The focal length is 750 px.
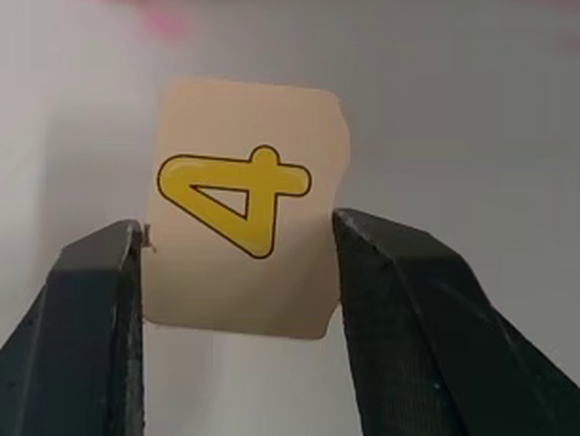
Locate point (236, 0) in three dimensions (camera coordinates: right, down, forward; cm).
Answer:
(-1.0, -4.0, 13.7)

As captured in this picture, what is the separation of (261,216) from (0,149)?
4.8 centimetres

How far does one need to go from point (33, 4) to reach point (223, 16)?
35mm

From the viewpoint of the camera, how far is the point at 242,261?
9.9 cm

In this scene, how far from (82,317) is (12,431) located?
0.044ft

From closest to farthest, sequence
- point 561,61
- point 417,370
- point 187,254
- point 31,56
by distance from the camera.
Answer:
1. point 417,370
2. point 187,254
3. point 31,56
4. point 561,61

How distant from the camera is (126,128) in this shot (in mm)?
125

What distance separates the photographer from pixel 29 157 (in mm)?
120

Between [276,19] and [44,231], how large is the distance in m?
0.058

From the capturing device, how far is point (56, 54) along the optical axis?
125 millimetres

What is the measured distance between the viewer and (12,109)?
0.396 ft

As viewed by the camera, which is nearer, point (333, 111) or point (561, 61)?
point (333, 111)

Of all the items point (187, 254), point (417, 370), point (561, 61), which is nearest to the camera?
point (417, 370)

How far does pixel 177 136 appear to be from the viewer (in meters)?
0.102

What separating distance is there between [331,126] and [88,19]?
53 mm

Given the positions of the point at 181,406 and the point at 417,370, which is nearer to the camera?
the point at 417,370

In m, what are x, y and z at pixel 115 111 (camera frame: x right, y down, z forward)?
(-0.030, -0.018, 0.126)

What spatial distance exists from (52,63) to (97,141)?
0.054 feet

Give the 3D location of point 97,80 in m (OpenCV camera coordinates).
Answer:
(-0.033, -0.024, 0.126)

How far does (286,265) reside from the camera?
10.1 cm

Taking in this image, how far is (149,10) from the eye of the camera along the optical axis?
132mm

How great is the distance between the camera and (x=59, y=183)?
0.394ft
